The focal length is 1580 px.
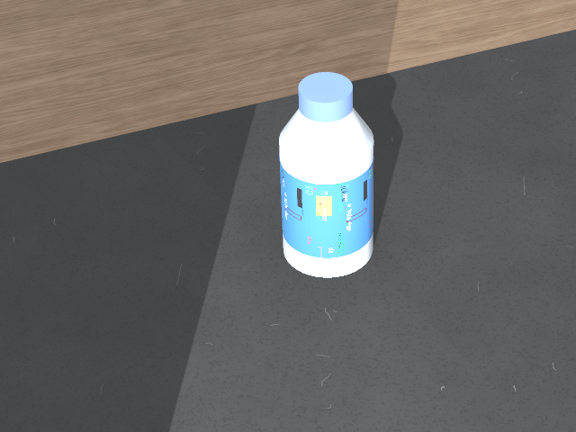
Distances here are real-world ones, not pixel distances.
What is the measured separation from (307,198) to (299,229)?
26mm

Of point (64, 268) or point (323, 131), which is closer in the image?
point (323, 131)

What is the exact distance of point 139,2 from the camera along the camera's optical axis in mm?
2469

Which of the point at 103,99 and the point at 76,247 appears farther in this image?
the point at 103,99

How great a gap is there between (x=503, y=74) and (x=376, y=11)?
1365 mm

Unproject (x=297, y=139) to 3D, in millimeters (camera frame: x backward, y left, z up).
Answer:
(-877, -5, 43)

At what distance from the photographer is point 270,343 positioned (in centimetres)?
88.2

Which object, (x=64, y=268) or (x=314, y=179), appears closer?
(x=314, y=179)

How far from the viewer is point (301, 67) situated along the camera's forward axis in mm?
2314

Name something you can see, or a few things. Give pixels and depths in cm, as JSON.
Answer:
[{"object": "bottle", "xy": [327, 180], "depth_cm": 87.8}]

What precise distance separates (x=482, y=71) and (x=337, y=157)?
247 mm

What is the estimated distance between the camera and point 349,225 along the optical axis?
902 millimetres

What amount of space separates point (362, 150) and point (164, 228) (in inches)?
5.91

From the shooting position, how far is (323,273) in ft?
3.02

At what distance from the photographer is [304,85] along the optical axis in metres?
0.87

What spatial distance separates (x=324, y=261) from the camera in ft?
3.00

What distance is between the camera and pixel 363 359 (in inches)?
34.24

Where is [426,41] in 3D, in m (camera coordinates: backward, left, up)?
(-2.359, -0.206, 0.260)
